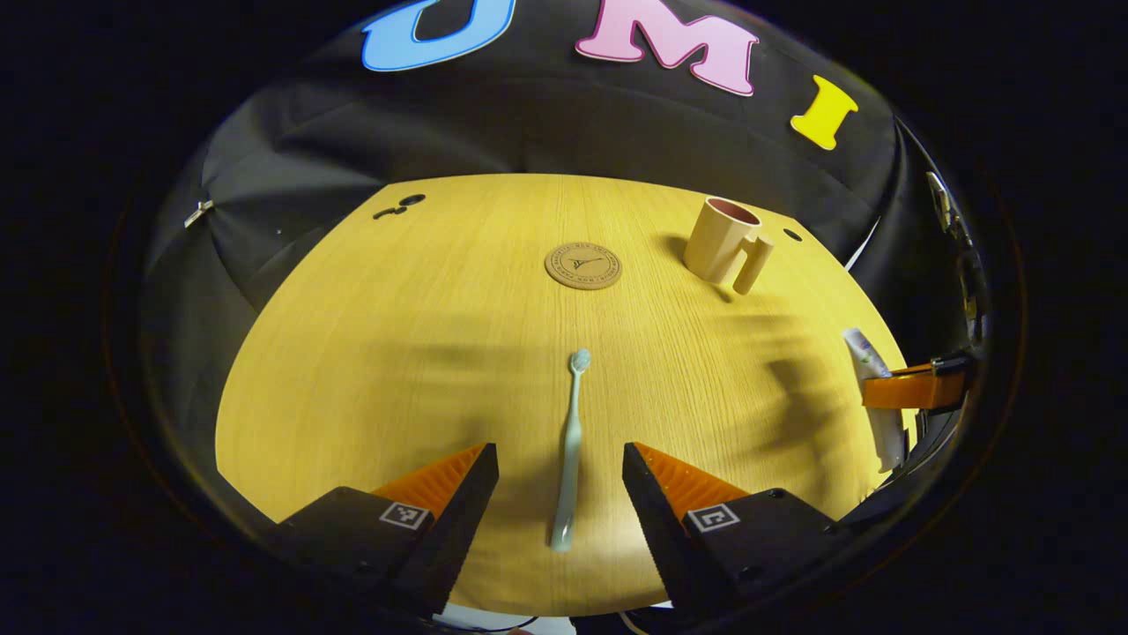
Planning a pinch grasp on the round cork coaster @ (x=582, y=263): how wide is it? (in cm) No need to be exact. 9
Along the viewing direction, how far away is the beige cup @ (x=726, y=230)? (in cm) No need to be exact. 26
